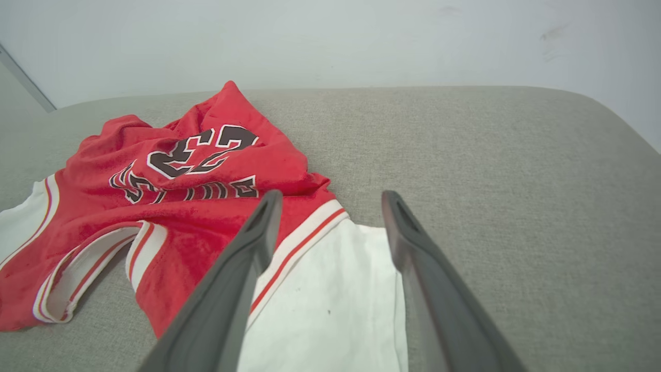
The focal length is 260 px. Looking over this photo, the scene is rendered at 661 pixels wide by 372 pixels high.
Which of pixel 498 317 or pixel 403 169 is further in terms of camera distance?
pixel 403 169

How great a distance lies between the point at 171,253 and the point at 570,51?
2.438 feet

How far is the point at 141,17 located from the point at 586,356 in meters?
0.91

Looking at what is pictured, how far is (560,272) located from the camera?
17.5 centimetres

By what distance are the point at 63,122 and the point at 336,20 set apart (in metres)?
0.58

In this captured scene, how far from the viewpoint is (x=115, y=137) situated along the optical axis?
269mm

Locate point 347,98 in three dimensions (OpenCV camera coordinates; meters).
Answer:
(0.029, -0.130, 0.388)

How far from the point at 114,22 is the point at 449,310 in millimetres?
906

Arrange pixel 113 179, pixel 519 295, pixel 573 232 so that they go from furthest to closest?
pixel 113 179
pixel 573 232
pixel 519 295

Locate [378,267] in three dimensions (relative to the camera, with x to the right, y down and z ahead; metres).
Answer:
(0.036, 0.062, 0.182)

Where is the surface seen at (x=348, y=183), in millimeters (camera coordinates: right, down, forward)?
(20, 0, 249)

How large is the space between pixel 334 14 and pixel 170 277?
0.55 m

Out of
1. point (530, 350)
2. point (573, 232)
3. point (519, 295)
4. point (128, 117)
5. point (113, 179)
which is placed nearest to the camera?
point (530, 350)

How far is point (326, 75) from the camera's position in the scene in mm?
610

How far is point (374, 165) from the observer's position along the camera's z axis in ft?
0.86

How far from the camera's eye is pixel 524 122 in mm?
298

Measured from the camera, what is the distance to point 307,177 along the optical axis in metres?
0.22

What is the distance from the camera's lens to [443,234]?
0.670 feet

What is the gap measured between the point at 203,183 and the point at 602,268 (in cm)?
32.3

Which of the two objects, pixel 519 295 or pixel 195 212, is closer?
pixel 519 295

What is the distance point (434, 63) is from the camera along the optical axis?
54.7 centimetres

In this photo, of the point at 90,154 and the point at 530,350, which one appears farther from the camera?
the point at 90,154

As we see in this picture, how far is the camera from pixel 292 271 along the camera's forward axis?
0.604ft
